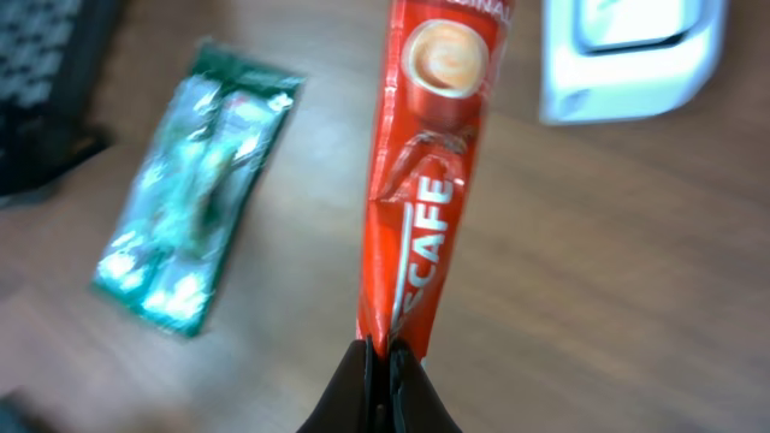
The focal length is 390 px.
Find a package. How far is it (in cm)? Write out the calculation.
Position in the image: (159, 270)
Edge pixels: (141, 316), (247, 60)
Apparent size = √((247 - 141)² + (316 - 60)²) = 277 px
True size ≈ 29.3 cm
Depth = focal length · true size / apparent size = 390 · 29.3 / 277 = 41.3 cm
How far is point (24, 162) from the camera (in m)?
0.27
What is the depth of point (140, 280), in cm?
41.2
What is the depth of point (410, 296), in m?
0.09
